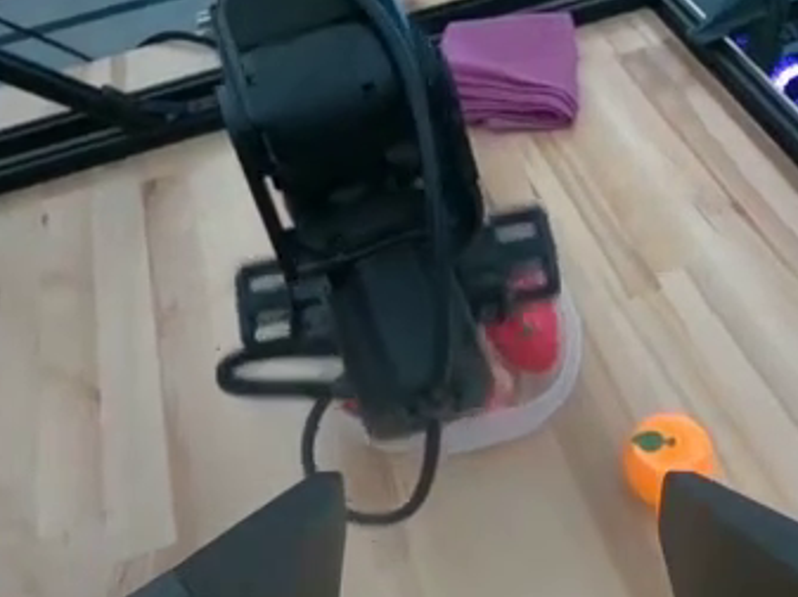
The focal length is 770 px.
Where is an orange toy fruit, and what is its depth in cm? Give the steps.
Location: (671, 446)
Opposite edges: (627, 476), (706, 433)
Size in the image = √((706 − 627)² + (476 − 433)²) = 90 px
True size ≈ 5.1 cm
Depth = focal length × true size / size in the image = 770 × 5.1 / 90 = 43.6 cm
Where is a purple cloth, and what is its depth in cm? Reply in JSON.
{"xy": [512, 53], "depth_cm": 69.2}
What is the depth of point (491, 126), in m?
0.685
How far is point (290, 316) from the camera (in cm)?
41.2
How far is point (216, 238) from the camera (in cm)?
64.9
